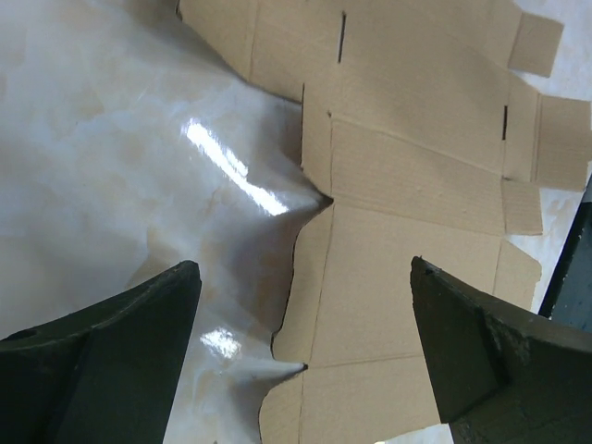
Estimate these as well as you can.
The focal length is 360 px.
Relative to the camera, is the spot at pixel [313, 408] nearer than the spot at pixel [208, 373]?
No.

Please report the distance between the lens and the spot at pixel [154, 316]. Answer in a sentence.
The distance from the camera to the spot at pixel [154, 316] is 10.5 centimetres.

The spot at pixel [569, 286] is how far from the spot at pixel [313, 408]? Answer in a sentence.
A straight line from the spot at pixel [313, 408] to the spot at pixel [569, 286] would be 31.8 centimetres long.

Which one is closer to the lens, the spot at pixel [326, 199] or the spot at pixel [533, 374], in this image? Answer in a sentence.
Of the spot at pixel [326, 199] and the spot at pixel [533, 374], nearest the camera position is the spot at pixel [533, 374].

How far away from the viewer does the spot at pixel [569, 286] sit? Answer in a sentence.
From the look of it, the spot at pixel [569, 286] is 36.6 centimetres from the camera.

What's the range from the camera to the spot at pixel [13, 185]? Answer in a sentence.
The z-distance from the camera to the spot at pixel [13, 185] is 12.8 centimetres.

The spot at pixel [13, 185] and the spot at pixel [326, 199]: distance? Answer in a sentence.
The real-world distance between the spot at pixel [13, 185] and the spot at pixel [326, 199] is approximately 13.9 centimetres.

